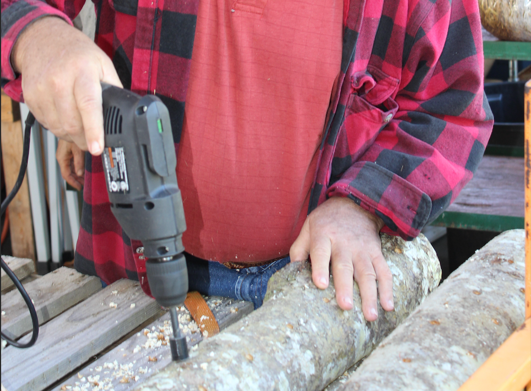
greater camera distance (the shirt cuff seen at (385, 197), the power drill) ... The shirt cuff
farther one between the spot at pixel (220, 192) and the drill bit ... The spot at pixel (220, 192)
depth at the spot at pixel (0, 53) ... 804 millimeters
estimated 3D distance, the shirt cuff seen at (385, 197) to the drill bit seen at (177, 338) ... 335 millimeters
range to the spot at pixel (354, 21) ... 895 millimeters
distance from camera to the spot at pixel (330, 97) ... 937 millimeters
d(the power drill seen at (147, 194), the spot at pixel (330, 97)) ... 309 millimeters
